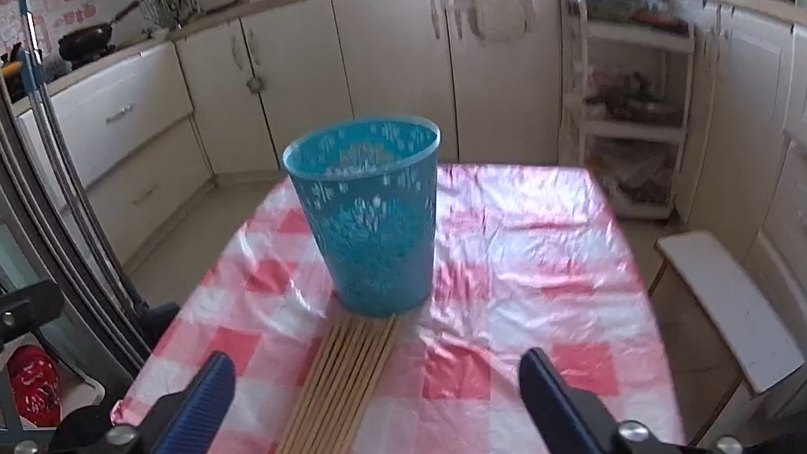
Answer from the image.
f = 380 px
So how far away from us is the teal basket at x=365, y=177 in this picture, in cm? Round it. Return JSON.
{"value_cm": 28}
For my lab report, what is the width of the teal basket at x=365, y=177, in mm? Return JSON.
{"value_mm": 110}
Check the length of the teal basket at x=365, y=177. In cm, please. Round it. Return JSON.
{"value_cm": 19}
